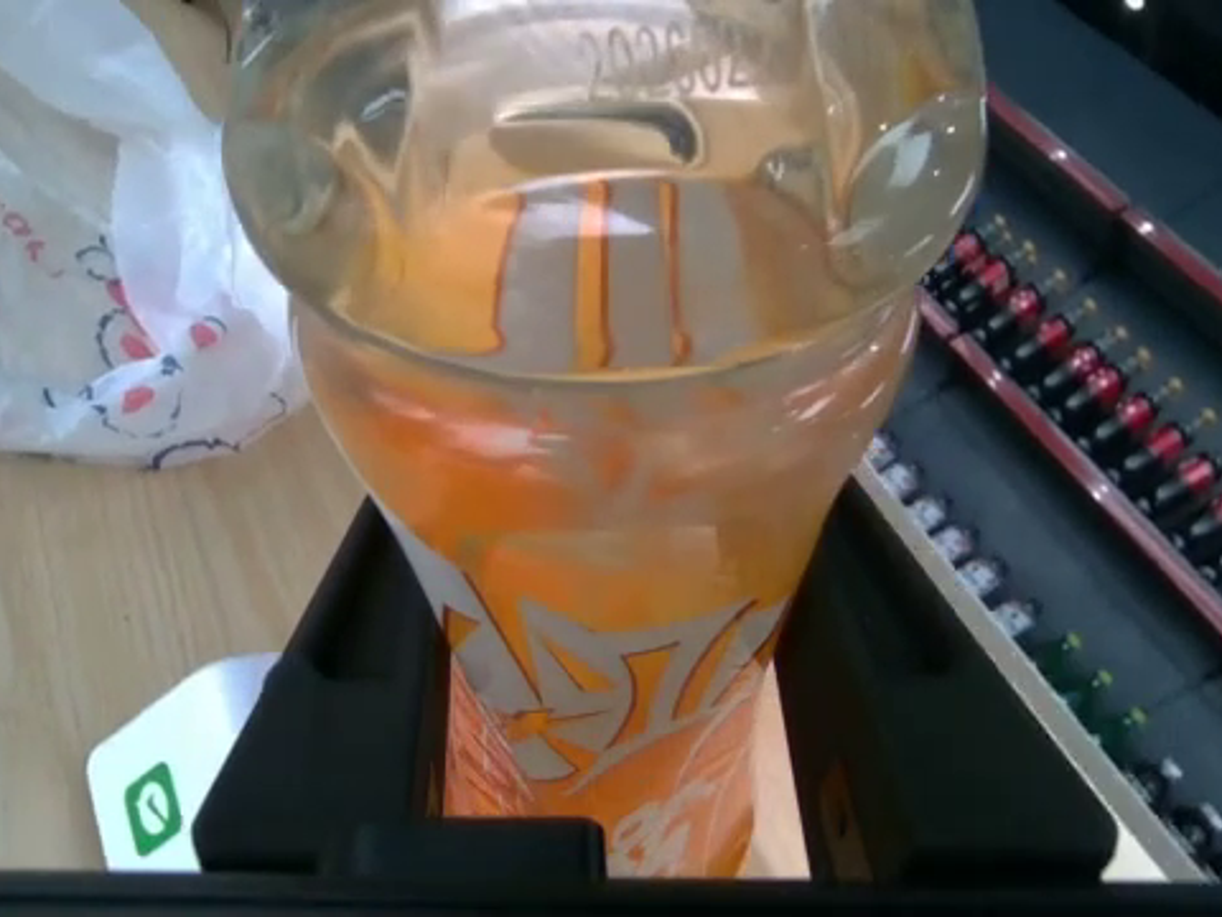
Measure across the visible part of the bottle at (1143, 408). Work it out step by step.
Physical span ≈ 20.6 cm
Endpoints: (1093, 456), (1177, 378)
Span in pixels = √((1177 - 1093)² + (456 - 378)²) = 115 px
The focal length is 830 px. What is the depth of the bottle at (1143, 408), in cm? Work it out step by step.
Depth = focal length × physical span / span in pixels = 830 × 20.6 / 115 = 148.7 cm
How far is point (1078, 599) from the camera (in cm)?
163.0
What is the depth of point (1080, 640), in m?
1.617
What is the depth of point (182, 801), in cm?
17.4
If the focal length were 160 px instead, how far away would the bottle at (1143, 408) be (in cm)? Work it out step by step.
Depth = focal length × physical span / span in pixels = 160 × 20.6 / 115 = 28.7 cm
